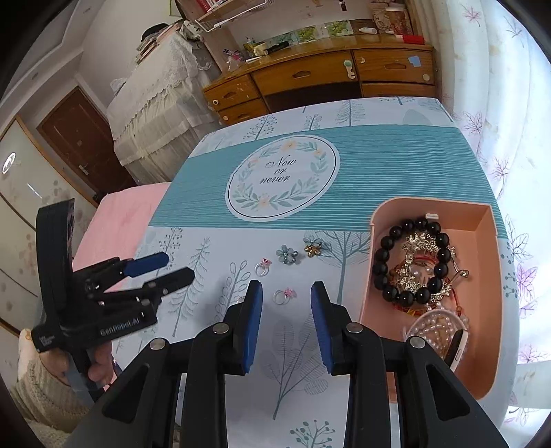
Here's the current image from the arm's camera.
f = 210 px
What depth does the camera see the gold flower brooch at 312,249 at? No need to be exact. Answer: Close to 238 mm.
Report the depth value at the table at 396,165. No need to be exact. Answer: Somewhere near 259 mm.
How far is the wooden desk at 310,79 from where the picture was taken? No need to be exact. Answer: The wooden desk at 310,79 sits about 757 mm away.
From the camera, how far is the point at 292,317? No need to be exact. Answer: It's about 210 mm away.
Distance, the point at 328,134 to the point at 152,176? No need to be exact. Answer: Estimated: 1935 mm.
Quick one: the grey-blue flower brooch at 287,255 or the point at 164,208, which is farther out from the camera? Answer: The point at 164,208, by depth.
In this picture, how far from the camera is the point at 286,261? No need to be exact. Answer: Around 246 mm.
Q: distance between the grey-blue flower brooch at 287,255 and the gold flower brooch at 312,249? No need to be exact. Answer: Around 31 mm.
